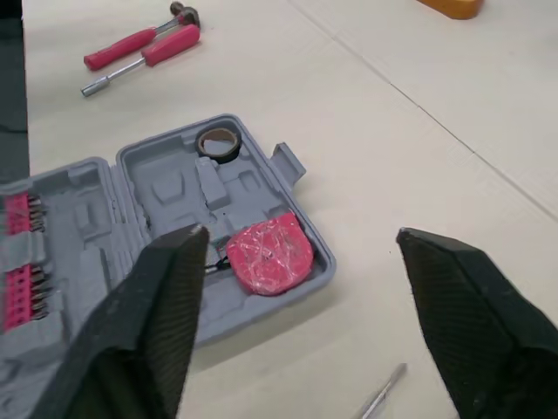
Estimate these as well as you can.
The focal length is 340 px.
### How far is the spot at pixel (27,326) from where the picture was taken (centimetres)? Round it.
21 cm

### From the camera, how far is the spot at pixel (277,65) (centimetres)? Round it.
42 cm

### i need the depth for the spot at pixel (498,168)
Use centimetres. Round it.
30 cm

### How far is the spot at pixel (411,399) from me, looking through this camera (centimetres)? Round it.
20 cm

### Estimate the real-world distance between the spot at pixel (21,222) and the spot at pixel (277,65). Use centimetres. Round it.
31 cm

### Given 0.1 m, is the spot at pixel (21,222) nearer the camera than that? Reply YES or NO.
NO

